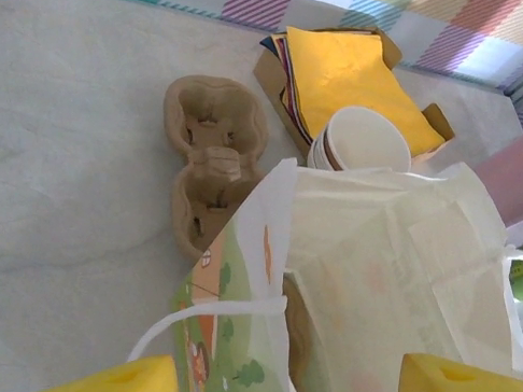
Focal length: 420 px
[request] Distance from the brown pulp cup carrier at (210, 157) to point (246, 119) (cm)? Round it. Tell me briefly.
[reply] About 8 cm apart.
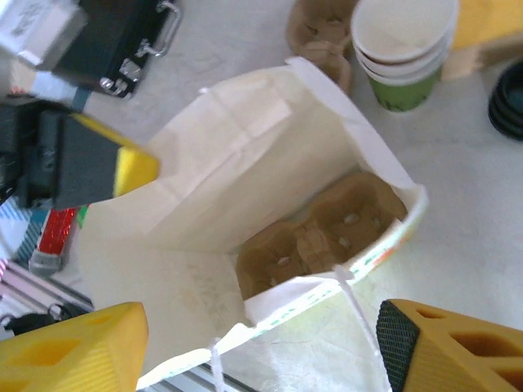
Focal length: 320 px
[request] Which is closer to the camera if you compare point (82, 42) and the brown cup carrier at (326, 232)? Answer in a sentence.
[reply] It's the brown cup carrier at (326, 232).
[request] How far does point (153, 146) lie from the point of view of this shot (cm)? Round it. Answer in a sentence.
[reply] The camera is 23 cm from point (153, 146).
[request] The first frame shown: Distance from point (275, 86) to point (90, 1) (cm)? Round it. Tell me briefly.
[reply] Estimated: 24 cm.
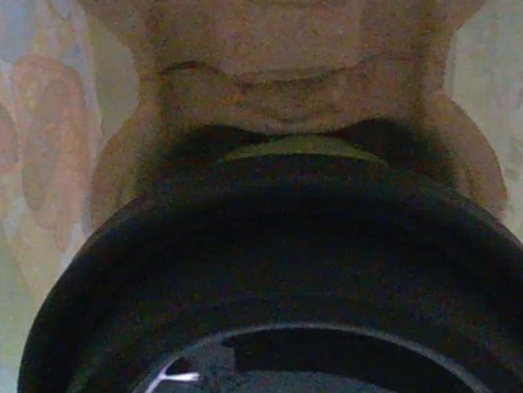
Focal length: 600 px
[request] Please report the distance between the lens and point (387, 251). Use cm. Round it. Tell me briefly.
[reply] 7 cm or so.
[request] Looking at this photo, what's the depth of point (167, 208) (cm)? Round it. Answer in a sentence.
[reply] It's about 8 cm away.
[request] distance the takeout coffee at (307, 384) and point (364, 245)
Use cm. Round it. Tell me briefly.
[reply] Somewhere around 2 cm.
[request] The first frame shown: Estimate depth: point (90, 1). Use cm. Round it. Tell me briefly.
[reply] 53 cm, roughly.
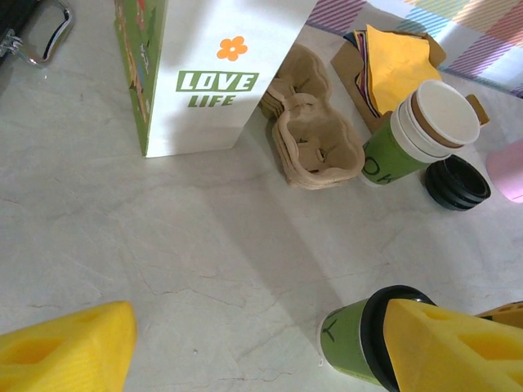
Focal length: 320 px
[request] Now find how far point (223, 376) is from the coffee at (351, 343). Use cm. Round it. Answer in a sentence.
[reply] That's roughly 13 cm.
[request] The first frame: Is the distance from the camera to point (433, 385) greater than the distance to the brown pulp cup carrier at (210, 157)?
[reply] no
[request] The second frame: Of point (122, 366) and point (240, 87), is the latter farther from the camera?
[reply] yes
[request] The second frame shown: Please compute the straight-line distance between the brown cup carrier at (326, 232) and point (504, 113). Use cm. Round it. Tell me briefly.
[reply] Roughly 22 cm in a straight line.
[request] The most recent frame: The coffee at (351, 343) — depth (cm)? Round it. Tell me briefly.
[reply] 28 cm, roughly.
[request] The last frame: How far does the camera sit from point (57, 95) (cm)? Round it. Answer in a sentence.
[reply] I'd say 36 cm.
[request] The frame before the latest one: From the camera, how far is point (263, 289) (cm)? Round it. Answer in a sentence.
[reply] It's roughly 6 cm from the lens.
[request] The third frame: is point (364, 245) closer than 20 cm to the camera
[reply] yes
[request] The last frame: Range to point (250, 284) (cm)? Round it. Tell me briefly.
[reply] Looks like 35 cm.
